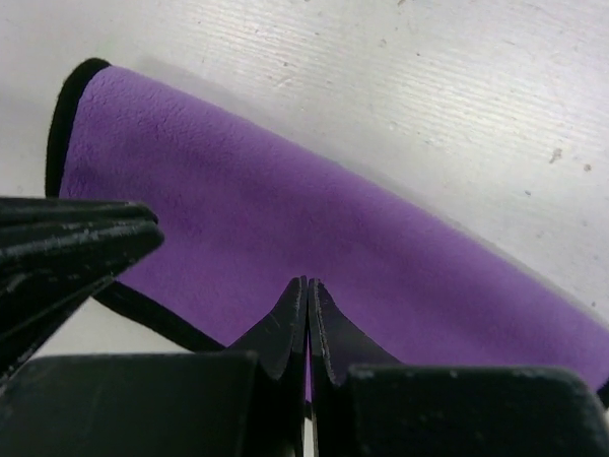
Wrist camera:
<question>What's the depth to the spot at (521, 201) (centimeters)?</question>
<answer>The camera is 19.1 centimeters from the spot at (521, 201).</answer>
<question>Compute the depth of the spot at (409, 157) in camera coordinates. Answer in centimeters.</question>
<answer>19.8 centimeters.</answer>
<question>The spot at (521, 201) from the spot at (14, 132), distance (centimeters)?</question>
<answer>Approximately 28.9 centimeters.</answer>
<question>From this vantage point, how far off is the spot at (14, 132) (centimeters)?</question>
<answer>I'd estimate 24.3 centimeters.</answer>
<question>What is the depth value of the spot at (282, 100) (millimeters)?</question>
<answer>Depth: 205 millimeters.</answer>
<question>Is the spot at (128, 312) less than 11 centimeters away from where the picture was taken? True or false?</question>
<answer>false</answer>
